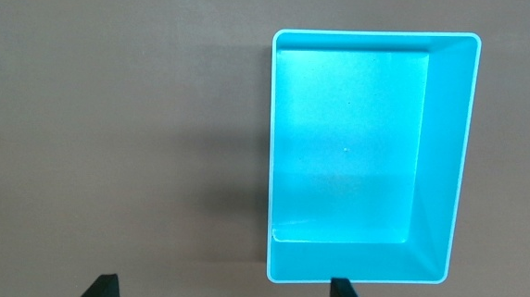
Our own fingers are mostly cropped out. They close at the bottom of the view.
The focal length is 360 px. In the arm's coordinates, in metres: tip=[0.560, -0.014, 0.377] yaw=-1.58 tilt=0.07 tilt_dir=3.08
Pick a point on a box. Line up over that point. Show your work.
Box: at (365, 155)
Spot straight below the gripper: (242, 149)
Offset right in the image: about 0.186 m
Offset up in the image: about -0.012 m
Image right, in the arm's axes = (cos(yaw), sin(yaw)) = (cos(-1.58), sin(-1.58)) = (-0.009, -1.000)
Image up, in the arm's axes = (-sin(yaw), cos(yaw)) = (1.000, -0.009)
Move = offset right * image right + offset up * image up = 0.186 * (-0.009, -1.000) + (-0.012) * (1.000, -0.009) = (-0.014, -0.186) m
Target = tip + move = (0.560, -0.014) + (-0.014, -0.186) = (0.546, -0.200) m
Distance to move = sqrt((-0.014)^2 + (-0.186)^2) = 0.187 m
Already lined up (within 0.02 m)? 0.187 >= 0.02, so no
